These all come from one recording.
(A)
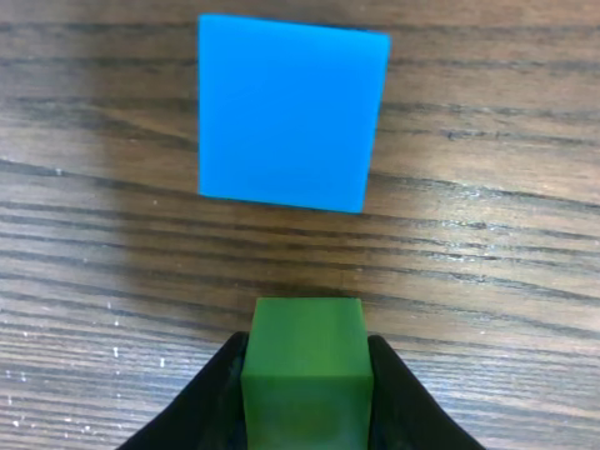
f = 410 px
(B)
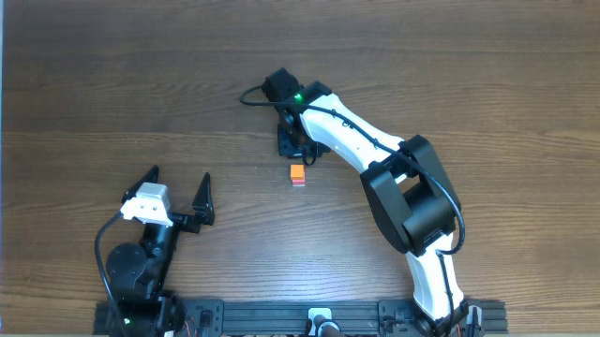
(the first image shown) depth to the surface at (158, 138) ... 89 millimetres.
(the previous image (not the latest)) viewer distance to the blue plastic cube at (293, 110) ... 60 millimetres.
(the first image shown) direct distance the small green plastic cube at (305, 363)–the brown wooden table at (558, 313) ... 67 millimetres.
